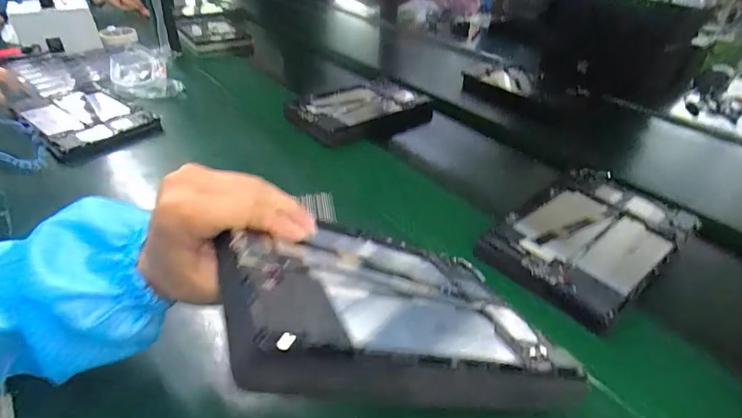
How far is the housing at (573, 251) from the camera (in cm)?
47.8
